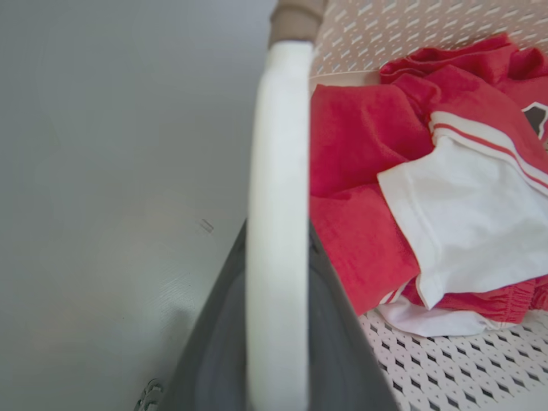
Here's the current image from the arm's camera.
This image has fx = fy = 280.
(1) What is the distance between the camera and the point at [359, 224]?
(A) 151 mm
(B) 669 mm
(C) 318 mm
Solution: (A) 151 mm
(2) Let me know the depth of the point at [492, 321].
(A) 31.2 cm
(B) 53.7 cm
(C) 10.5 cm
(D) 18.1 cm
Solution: (D) 18.1 cm
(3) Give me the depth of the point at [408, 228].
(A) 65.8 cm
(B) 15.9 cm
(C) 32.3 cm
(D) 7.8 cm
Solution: (B) 15.9 cm
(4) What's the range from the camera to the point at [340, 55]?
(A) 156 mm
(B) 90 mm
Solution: (A) 156 mm
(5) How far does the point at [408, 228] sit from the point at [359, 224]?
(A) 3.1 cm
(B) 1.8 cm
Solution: (A) 3.1 cm
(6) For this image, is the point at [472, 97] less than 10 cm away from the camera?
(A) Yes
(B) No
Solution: (B) No
